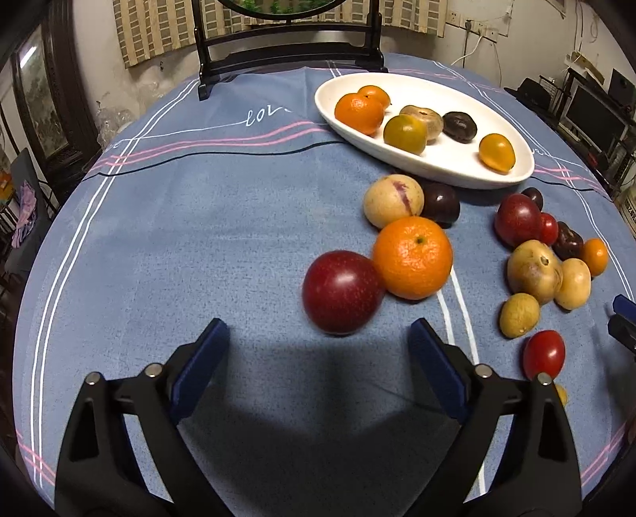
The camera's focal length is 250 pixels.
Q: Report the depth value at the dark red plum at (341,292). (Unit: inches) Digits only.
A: 3.8
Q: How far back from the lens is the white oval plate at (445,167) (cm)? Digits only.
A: 14.5
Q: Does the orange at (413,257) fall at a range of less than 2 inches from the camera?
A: no
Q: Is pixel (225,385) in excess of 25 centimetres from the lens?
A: no
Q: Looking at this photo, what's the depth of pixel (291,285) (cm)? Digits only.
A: 13.5
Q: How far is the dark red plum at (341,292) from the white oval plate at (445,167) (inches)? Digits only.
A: 4.7
